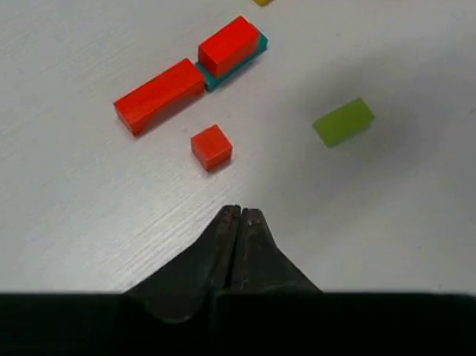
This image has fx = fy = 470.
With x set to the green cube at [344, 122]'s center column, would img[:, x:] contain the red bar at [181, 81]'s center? No
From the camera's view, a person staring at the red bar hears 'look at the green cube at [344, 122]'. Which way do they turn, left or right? Right
